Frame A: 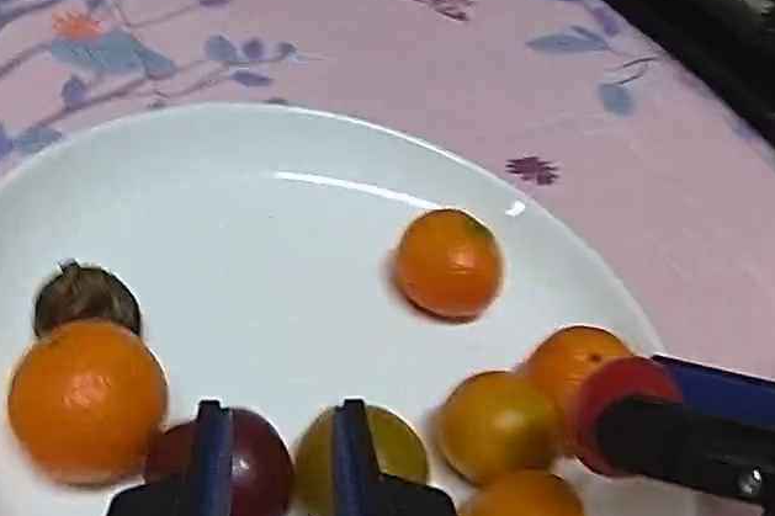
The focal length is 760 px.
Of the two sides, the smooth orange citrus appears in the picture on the left.
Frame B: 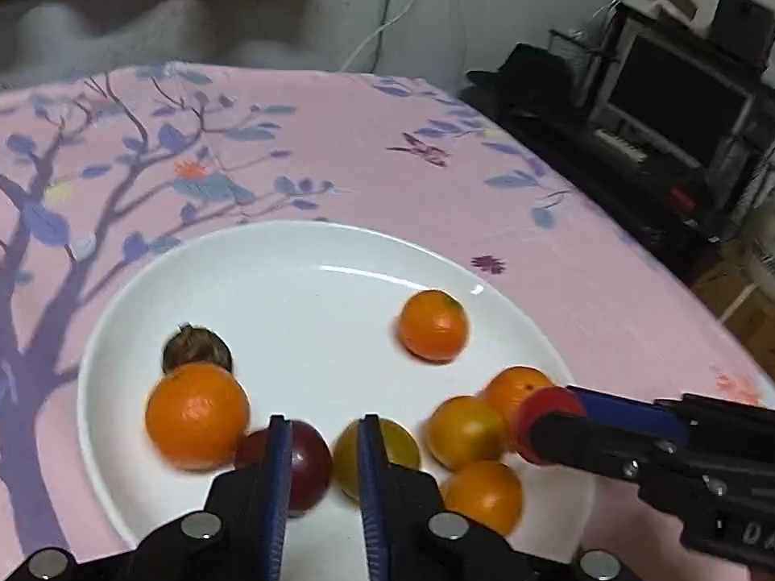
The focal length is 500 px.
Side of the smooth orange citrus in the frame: left.
